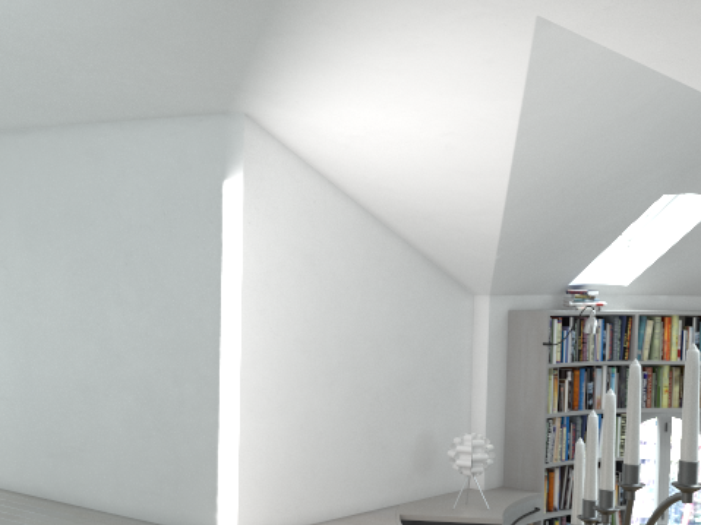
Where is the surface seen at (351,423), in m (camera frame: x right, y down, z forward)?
(0.01, 1.09, 8.74)

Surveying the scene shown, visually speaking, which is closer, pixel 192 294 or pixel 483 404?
pixel 192 294

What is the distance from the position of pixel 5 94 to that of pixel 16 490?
2841 mm

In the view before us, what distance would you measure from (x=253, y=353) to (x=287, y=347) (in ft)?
1.04

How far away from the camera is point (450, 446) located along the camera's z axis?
9187mm

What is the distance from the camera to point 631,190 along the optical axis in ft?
29.5

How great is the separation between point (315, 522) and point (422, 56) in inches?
132

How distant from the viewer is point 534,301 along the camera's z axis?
10.3 metres

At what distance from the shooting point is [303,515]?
8.36 m

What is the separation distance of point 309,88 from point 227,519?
2.68m

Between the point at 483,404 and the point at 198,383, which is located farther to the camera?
the point at 483,404

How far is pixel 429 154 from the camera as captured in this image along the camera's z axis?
7.69 meters

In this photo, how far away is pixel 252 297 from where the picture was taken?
792 cm

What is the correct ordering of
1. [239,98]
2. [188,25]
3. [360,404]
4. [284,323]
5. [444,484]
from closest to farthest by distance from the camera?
[188,25] < [239,98] < [284,323] < [360,404] < [444,484]

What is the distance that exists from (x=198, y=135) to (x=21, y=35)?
122 cm

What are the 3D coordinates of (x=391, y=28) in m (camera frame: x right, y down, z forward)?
(0.19, -1.14, 6.42)

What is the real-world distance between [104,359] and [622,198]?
368cm

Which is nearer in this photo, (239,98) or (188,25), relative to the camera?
(188,25)

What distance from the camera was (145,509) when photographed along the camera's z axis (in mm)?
8349

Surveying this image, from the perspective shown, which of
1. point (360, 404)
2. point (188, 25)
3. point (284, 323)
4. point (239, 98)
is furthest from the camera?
point (360, 404)

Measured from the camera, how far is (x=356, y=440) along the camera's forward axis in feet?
28.8

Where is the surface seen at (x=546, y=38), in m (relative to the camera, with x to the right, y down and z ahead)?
(0.91, -1.05, 6.23)

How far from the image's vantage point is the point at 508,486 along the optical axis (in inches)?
395
